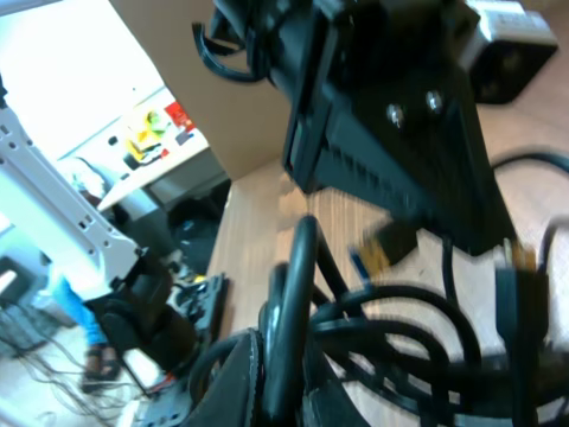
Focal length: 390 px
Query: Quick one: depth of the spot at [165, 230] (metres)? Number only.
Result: 2.67
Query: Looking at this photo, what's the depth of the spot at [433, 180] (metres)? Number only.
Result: 0.15
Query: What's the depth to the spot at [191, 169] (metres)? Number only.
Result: 2.37
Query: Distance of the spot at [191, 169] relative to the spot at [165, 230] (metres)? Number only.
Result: 0.55
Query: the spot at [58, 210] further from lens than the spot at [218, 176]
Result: No.
